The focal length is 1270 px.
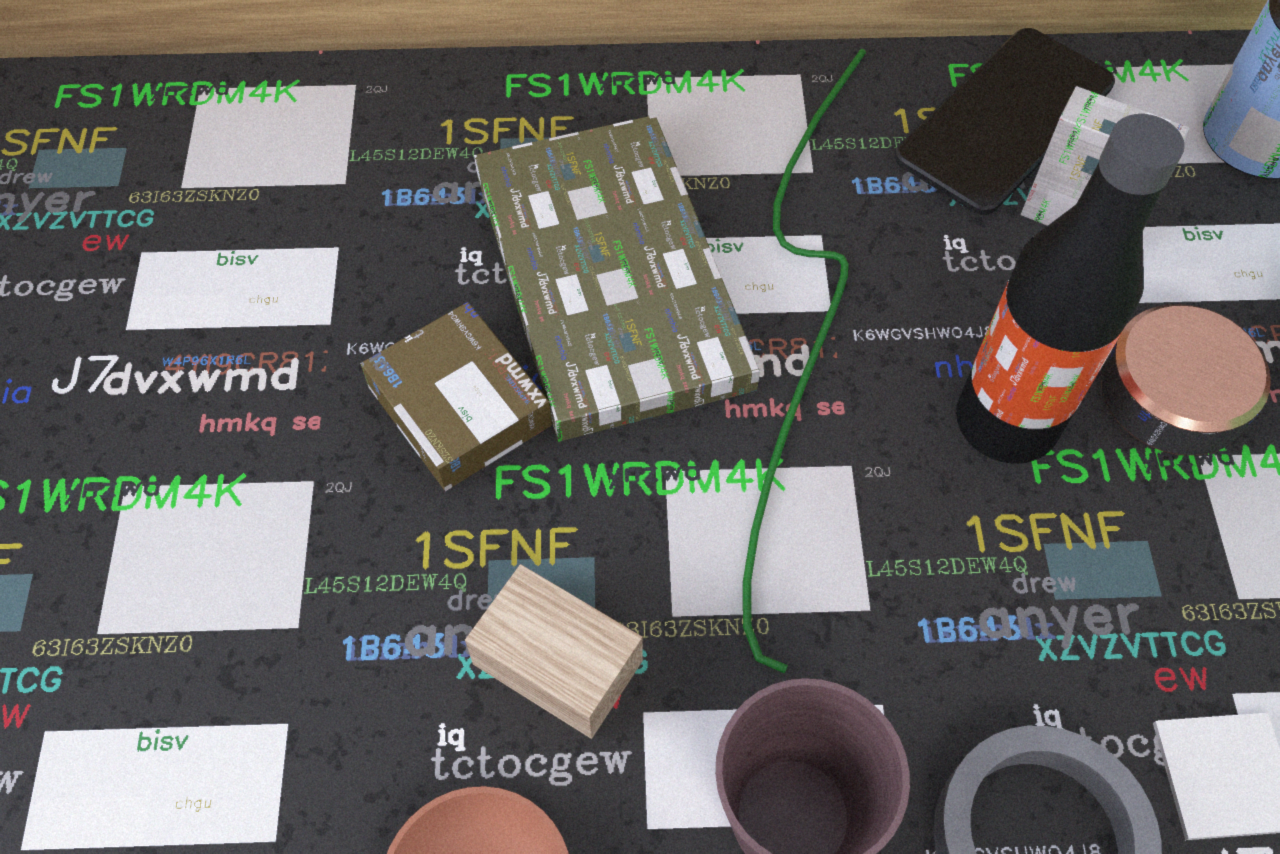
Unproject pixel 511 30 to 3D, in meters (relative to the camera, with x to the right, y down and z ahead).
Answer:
(-0.094, -0.290, 0.930)

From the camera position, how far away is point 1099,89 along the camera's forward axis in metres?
0.849

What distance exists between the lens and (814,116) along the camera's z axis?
84.2 centimetres

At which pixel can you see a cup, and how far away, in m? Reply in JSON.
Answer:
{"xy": [811, 771], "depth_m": 0.628}

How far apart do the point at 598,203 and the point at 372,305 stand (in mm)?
151

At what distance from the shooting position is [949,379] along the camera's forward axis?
745mm

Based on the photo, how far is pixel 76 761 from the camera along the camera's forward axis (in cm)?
63.4

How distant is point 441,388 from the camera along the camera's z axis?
0.709 meters

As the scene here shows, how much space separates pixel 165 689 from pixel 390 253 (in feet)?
0.961

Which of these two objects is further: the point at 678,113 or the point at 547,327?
the point at 678,113

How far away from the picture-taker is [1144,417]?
70.5cm

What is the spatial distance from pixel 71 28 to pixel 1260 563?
857mm

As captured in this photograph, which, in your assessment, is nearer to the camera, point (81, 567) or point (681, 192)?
point (81, 567)

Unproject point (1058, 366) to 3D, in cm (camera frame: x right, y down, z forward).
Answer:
(20.7, -3.0, 63.0)

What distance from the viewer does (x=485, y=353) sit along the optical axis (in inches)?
28.38

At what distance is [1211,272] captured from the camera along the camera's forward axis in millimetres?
784

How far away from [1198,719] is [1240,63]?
408mm

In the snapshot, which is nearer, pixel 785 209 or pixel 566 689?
pixel 566 689
